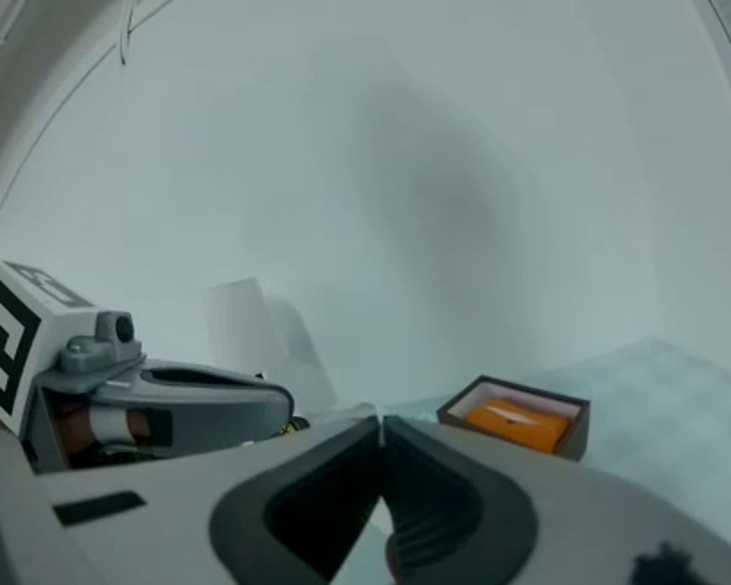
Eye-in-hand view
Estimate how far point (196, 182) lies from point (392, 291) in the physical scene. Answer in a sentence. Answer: In the real scene, point (392, 291) and point (196, 182) are separated by 558 millimetres, point to point.
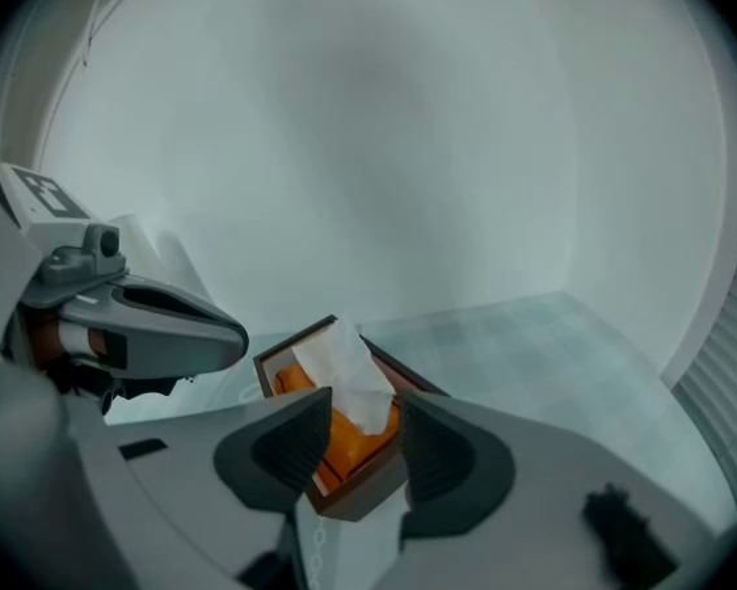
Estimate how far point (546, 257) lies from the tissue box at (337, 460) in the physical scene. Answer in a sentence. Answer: In the real scene, the tissue box at (337, 460) and point (546, 257) are separated by 461 millimetres, point to point.
